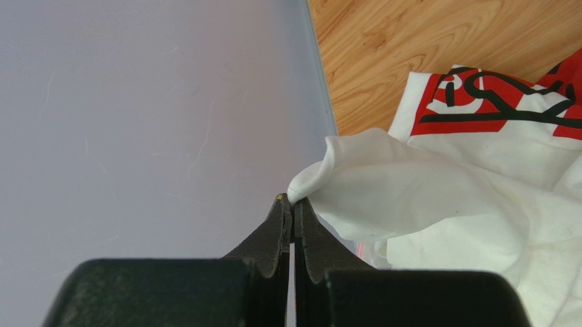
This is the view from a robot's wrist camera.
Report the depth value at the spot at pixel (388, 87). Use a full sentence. The picture puts the spot at pixel (388, 87) at a depth of 0.393 metres.
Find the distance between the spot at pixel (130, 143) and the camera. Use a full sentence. Relative to the camera, the spot at pixel (130, 143) sits at a depth of 0.355 metres.
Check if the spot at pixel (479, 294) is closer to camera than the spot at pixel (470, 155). yes
